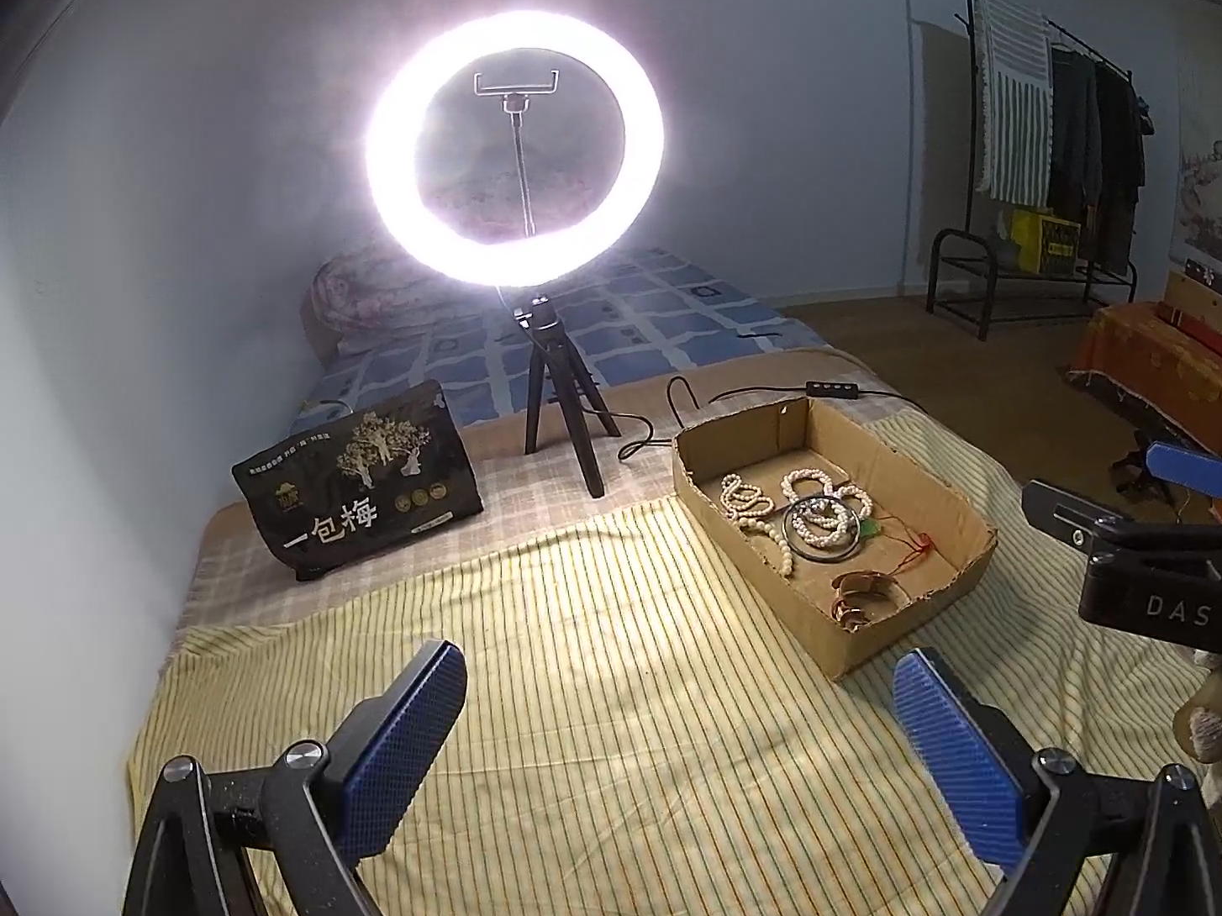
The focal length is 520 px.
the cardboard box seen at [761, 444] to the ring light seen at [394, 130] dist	461 mm
